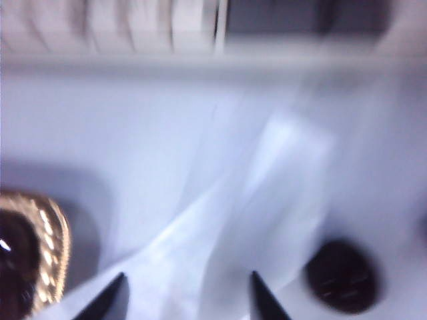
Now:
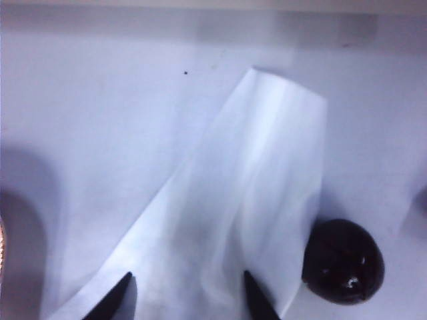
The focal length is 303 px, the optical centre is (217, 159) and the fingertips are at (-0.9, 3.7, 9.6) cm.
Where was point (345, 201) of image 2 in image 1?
[350, 223]
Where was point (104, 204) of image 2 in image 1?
[145, 215]
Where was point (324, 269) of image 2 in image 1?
[325, 281]
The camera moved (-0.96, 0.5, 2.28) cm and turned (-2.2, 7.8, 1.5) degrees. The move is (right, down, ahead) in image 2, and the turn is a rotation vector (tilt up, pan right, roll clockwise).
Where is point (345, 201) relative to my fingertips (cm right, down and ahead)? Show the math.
Same point in image 1: (350, 223)
Lens distortion: small
With the camera's turn undone = (350, 223) rotated by (2.2, -7.8, -1.5) degrees = (304, 205)
Disparity in x = 304 − 345 = -41 px
Pixels from centre = 304 − 217 = 87 px
Depth = (focal length × move right − pixels from centre × move ahead) / disparity = (303 × (-0.96) − 87 × 2.28) / (-41) = (-290.88 − 198.36) / (-41) = -489.24 / (-41) = 11.9 cm
Right of the camera = (x − centre x) × depth / focal length = (345 − 217) × 11.9 / 303 = 5.0 cm
Down from the camera = (y − centre y) × depth / focal length = (201 − 159) × 11.9 / 303 = 1.6 cm
From the fingertips = (right, down, depth) − fingertips = (5.0, 1.6, 11.9) − (-0.9, 3.7, 9.6) = (5.9, -2.1, 2.3) cm
Would closing now pinch that exact spot? no
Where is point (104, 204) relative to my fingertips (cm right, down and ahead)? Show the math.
Same point in image 1: (145, 215)
Lens distortion: small
With the camera's turn undone = (145, 215) rotated by (2.2, -7.8, -1.5) degrees = (102, 208)
Disparity in y = 208 − 204 = 4 px, too small to triangulate
Estimated depth ≈ 12.8 cm
Right of the camera = (x − centre x) × depth / focal length = (104 − 217) × 12.8 / 303 = -4.8 cm
Down from the camera = (y − centre y) × depth / focal length = (204 − 159) × 12.8 / 303 = 1.9 cm
From the fingertips = (right, down, depth) − fingertips = (-4.8, 1.9, 12.8) − (-0.9, 3.7, 9.6) = (-3.9, -1.8, 3.2) cm
Would closing now pinch that exact spot? no
